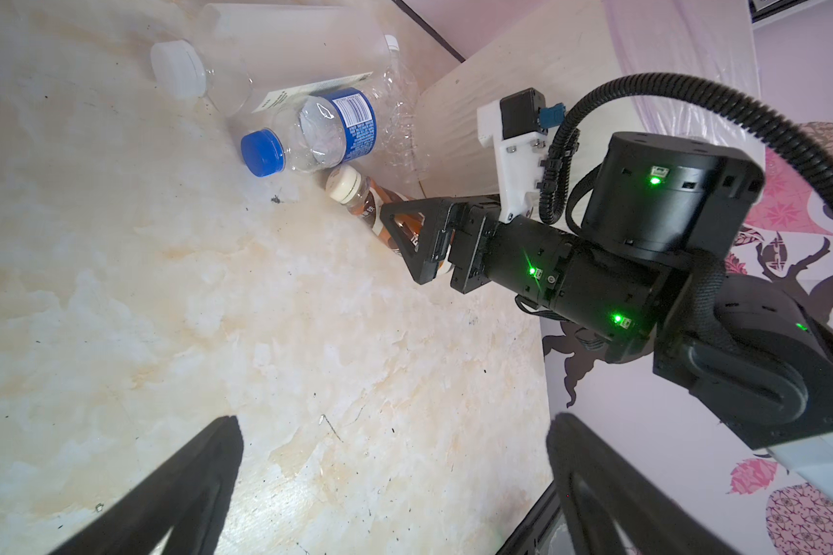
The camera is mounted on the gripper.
### Taking the gripper as zero, is the white cap seen at (x=178, y=68)'s sideways error toward the camera's right or left?
Left

### To grab the white cap seen at (x=178, y=68) from the side while staying clear of the brown-labelled bottle seen at (x=365, y=201), approach from its left or right side, camera's view?
Left

### If you slide a sheet of paper up over the printed photo from its bottom edge, which of the white cap seen at (x=178, y=68) or the brown-labelled bottle seen at (x=365, y=201) gets hidden first?
The brown-labelled bottle

### With one ping from a sonar on the camera, would it pick up the echo off the white cap seen at (x=178, y=68) after the one off the brown-labelled bottle seen at (x=365, y=201)?
No

### Moving at the same steady speed straight from the camera, which could the gripper reach last, the white cap seen at (x=178, y=68) or the brown-labelled bottle seen at (x=365, y=201)?
The brown-labelled bottle

### In image coordinates where y increases downward, which object has the smaller y value: the white cap seen at (x=178, y=68) or the brown-labelled bottle seen at (x=365, y=201)?
The white cap

